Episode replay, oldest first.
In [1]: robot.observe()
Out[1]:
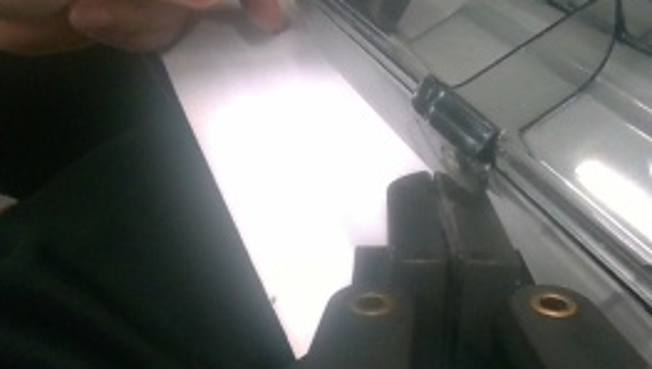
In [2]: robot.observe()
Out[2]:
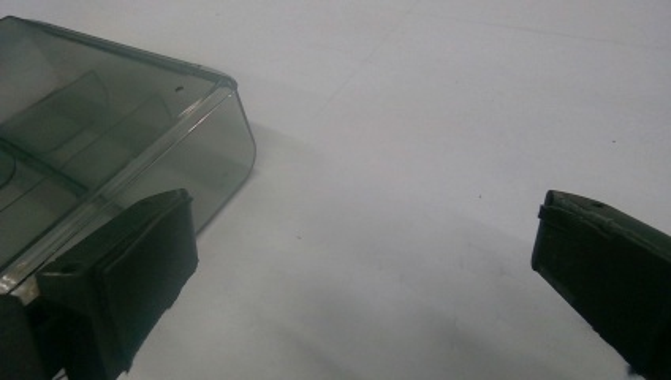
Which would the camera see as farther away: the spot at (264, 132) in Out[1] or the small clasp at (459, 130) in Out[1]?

the spot at (264, 132) in Out[1]

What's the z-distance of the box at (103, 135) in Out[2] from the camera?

roughly 0.199 meters

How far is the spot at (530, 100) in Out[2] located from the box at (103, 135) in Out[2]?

roughly 0.241 meters

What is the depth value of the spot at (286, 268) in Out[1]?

roughly 0.141 meters

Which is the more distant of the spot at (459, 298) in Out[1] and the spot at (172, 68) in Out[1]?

the spot at (172, 68) in Out[1]

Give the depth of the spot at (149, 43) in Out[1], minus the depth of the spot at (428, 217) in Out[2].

0.099 meters

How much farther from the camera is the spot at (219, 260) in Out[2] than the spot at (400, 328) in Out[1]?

0.075 meters

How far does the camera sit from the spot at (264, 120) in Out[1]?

roughly 0.187 meters

